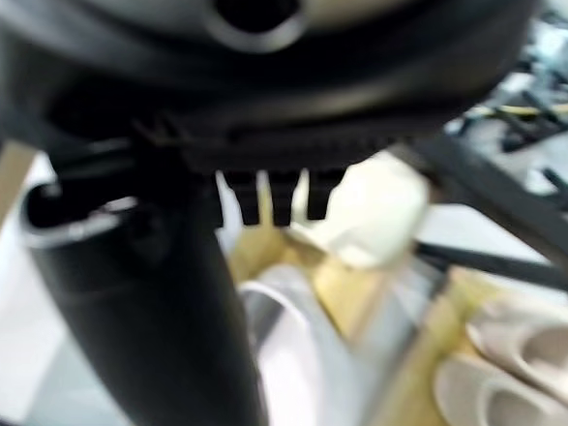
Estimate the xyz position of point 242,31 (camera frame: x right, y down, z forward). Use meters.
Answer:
(-0.006, -0.026, 0.043)

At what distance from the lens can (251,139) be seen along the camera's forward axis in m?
0.057

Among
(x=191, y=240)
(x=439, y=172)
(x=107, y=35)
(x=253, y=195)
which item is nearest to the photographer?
(x=107, y=35)

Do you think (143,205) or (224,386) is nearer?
(143,205)

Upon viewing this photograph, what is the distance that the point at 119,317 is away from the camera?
0.059m

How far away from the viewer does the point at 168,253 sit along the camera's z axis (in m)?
0.059

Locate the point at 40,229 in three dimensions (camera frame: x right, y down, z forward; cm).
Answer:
(-4.5, 0.3, 5.3)

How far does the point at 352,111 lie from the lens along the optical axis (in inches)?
2.01

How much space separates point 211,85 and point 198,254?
0.117ft

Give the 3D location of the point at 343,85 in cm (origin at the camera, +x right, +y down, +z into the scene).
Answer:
(0.9, -2.0, 4.7)

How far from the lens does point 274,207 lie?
12.9cm

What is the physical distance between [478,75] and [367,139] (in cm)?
2.0

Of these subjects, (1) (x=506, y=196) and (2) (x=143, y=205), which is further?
(1) (x=506, y=196)

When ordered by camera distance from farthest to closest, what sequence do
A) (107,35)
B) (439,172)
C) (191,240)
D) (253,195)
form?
(439,172)
(253,195)
(191,240)
(107,35)

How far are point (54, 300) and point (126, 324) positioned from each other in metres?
0.015

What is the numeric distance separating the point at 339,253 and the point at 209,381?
0.196 meters

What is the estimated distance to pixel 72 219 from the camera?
61mm

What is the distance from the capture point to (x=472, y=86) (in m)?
0.052

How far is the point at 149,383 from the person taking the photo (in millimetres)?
69

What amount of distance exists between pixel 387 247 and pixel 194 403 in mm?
181

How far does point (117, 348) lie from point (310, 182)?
0.261 feet

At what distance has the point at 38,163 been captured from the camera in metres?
0.254
